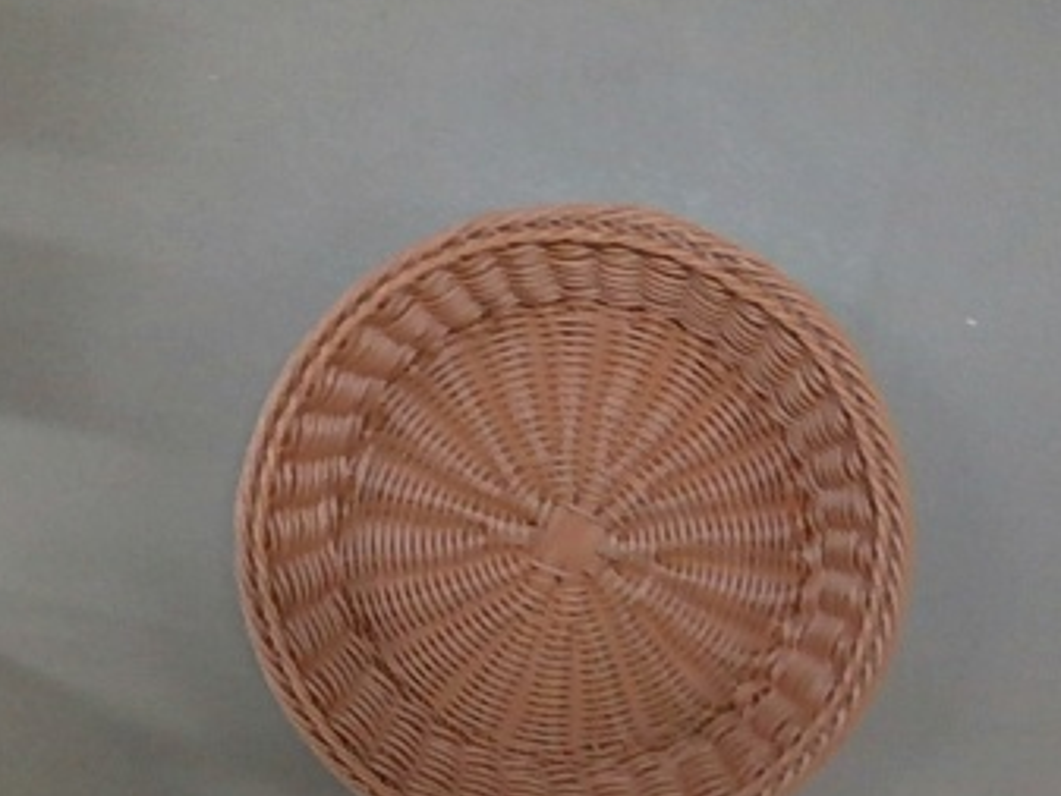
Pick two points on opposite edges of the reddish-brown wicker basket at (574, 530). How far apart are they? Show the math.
Actual span ≈ 29.0 cm
Opposite edges: (240, 538), (908, 538)
Apparent span = 908 - 240 = 668 px
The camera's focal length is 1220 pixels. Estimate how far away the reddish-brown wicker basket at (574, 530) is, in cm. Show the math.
Distance from the camera = focal length × actual span / apparent span = 1220 × 29.0 / 668 = 53.0 cm
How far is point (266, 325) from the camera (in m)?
0.57
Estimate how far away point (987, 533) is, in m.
0.58
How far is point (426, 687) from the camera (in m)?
0.59
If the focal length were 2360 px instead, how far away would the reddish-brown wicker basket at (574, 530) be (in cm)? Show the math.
Distance from the camera = focal length × actual span / apparent span = 2360 × 29.0 / 668 = 102.5 cm
